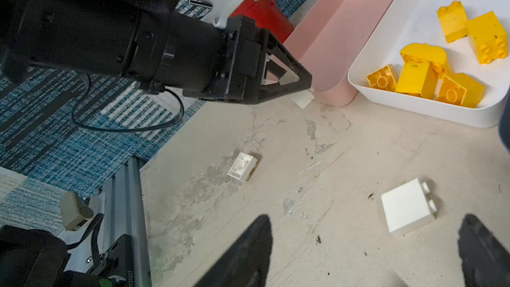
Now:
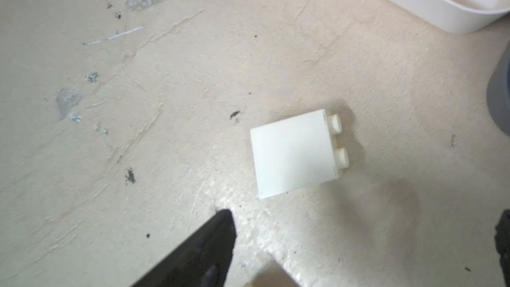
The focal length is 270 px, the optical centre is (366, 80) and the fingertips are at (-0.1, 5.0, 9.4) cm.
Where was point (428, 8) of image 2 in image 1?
[464, 117]
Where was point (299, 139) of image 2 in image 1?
[406, 195]
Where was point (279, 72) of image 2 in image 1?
[392, 168]
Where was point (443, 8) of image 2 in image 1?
[466, 112]
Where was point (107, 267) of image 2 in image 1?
out of view
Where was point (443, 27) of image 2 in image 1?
[477, 125]
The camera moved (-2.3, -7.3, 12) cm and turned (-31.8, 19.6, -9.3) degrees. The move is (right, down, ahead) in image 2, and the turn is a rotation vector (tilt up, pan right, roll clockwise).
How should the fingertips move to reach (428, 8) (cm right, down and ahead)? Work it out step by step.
In image 1: (464, 117)
Lens distortion: small
Without the rotation = (464, 117) rotated by (31.8, -19.6, 9.3) degrees = (374, -30)
Parallax in x = 374 - 428 = -54 px
Pixels from centre = 374 - 366 = 8 px
Depth = (focal length · move right - pixels from centre · move ahead) / parallax = (270 · (-2.3) - 8 · 12) / (-54) = (-621 - 96) / (-54) = -717 / (-54) = 13.3 cm
Right of the camera ≈ 3.0 cm
Down from the camera ≈ -3.3 cm
Offset = (right, down, depth) - fingertips = (3.0, -3.3, 13.3) - (-0.1, 5.0, 9.4) = (3.1, -8.3, 3.9) cm
Is that point where the fingertips would close? no
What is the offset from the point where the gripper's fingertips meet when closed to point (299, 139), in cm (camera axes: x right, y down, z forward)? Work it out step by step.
In image 1: (406, 195)
Lens distortion: small
Without the rotation = (406, 195) rotated by (31.8, -19.6, 9.3) degrees = (305, 35)
Parallax in y = 35 - 139 = -104 px
Pixels from centre = 35 - 80 = -45 px
Depth = (focal length · move down - pixels from centre · move ahead) / parallax = (270 · (-7.3) - (-45) · 12) / (-104) = (-1971 - (-540)) / (-104) = -1431 / (-104) = 13.8 cm
Right of the camera ≈ -3.4 cm
Down from the camera ≈ 2.8 cm
Offset = (right, down, depth) - fingertips = (-3.4, 2.8, 13.8) - (-0.1, 5.0, 9.4) = (-3.3, -2.2, 4.4) cm
Is that point where the fingertips would close? no
